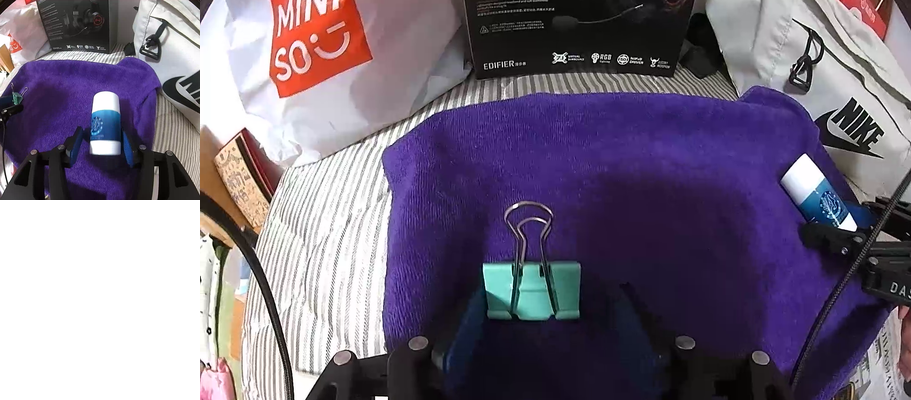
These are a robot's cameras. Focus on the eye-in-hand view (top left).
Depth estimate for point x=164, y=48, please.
Roughly 9.5 cm from the viewpoint.

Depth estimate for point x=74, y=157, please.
Roughly 7.5 cm from the viewpoint.

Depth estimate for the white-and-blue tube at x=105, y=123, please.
Roughly 9.8 cm from the viewpoint.

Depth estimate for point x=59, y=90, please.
Roughly 17.3 cm from the viewpoint.

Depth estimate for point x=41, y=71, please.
Roughly 19.7 cm from the viewpoint.

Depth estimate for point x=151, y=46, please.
Roughly 10.9 cm from the viewpoint.

